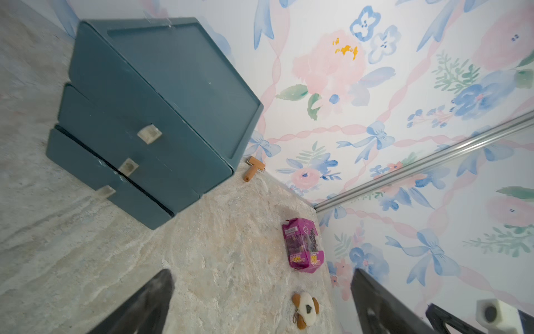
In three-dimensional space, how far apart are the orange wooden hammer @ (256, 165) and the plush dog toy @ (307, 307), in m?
0.426 m.
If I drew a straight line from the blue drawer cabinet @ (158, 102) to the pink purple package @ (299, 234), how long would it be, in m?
0.534 m.
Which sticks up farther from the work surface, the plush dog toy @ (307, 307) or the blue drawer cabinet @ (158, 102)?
The blue drawer cabinet.
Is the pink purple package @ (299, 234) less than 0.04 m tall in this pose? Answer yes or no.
No.
